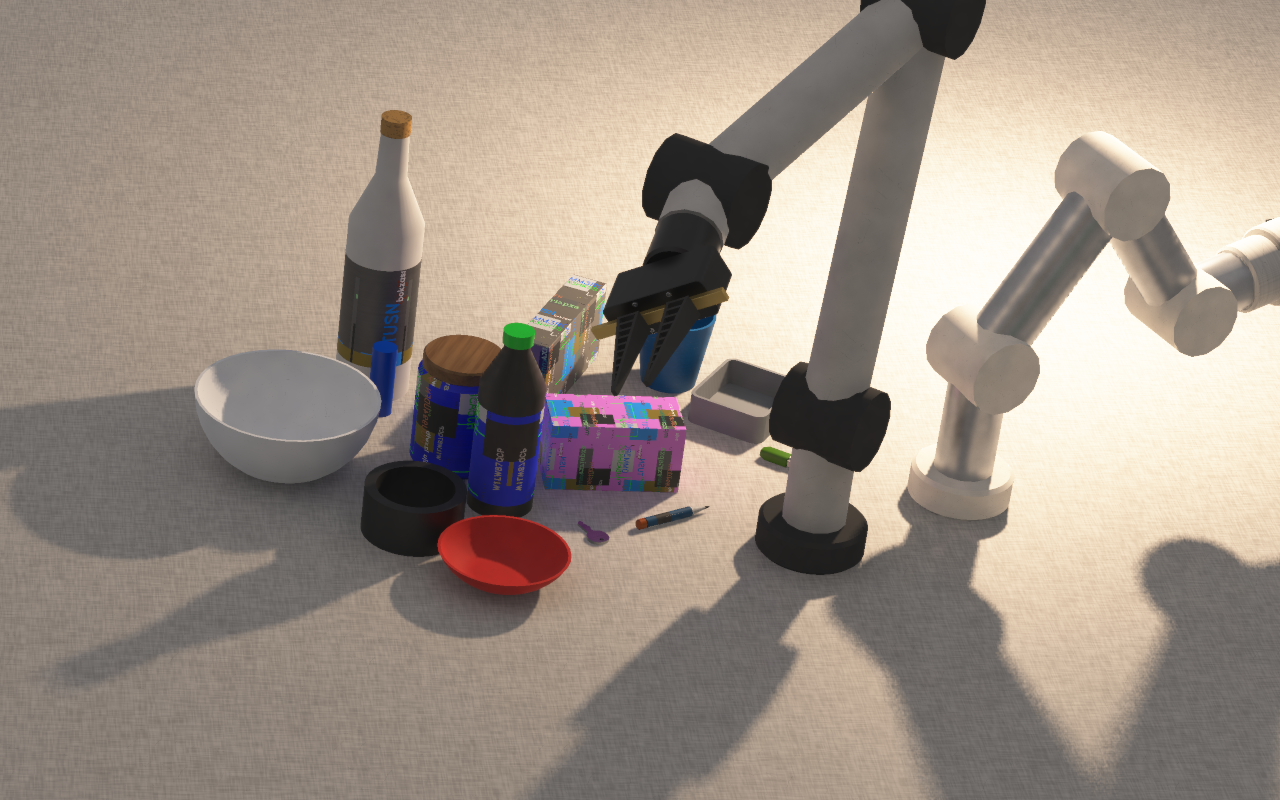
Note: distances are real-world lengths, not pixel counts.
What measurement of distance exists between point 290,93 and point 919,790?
146.0 centimetres

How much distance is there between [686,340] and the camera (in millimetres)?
4055

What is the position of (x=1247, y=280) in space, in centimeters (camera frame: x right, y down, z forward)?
(60.7, -11.9, 397.6)

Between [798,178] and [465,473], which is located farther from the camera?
[798,178]

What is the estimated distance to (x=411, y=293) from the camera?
396.3 centimetres

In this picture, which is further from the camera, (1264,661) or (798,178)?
(798,178)

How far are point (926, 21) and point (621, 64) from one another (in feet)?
4.07

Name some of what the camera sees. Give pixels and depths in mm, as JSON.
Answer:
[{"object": "box", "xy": [611, 443], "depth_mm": 3880}, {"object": "plug", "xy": [776, 456], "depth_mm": 3986}]

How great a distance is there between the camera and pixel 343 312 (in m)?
3.98

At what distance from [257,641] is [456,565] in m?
0.23

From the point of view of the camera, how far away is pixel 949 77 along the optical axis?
4.88m

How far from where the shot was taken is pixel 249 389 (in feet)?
12.85

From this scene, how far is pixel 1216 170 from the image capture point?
473.2 cm

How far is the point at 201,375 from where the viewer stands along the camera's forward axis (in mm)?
3858

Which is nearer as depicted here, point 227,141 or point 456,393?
point 456,393

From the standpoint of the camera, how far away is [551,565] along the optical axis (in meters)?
3.75

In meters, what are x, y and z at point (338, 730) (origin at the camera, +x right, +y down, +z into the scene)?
(-0.264, 0.290, 3.490)

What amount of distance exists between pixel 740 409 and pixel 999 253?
52.4 centimetres
